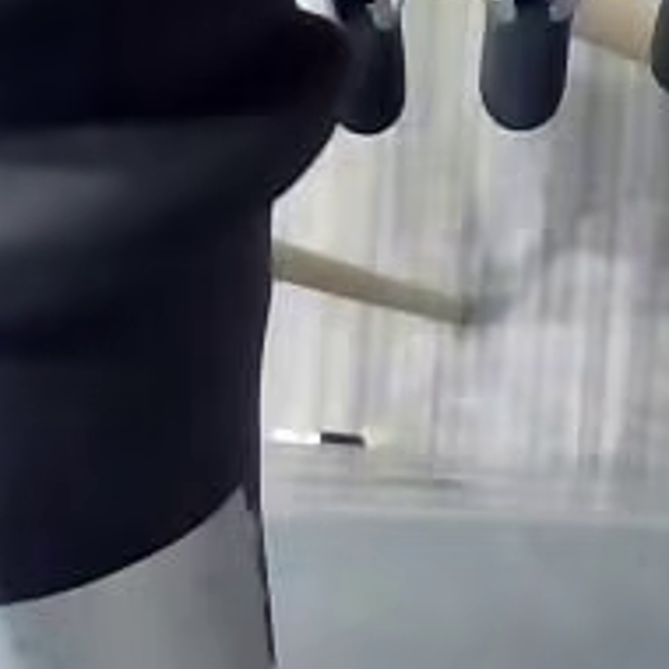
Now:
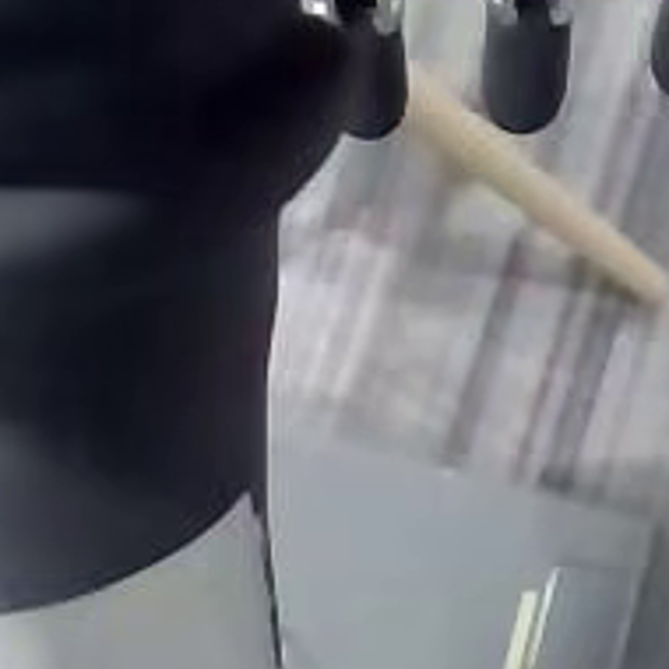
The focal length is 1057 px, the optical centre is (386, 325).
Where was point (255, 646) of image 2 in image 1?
on the gripper
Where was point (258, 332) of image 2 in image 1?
on the gripper
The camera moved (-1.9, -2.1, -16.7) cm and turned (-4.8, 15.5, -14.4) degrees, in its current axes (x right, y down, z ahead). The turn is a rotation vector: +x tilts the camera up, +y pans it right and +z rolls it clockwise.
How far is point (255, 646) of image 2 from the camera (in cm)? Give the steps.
In image 1: it moves with the camera, so can't triangulate
Estimated depth ≈ 7.5 cm
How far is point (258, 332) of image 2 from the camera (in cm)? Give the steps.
In image 1: it moves with the camera, so can't triangulate
Estimated depth ≈ 6.9 cm
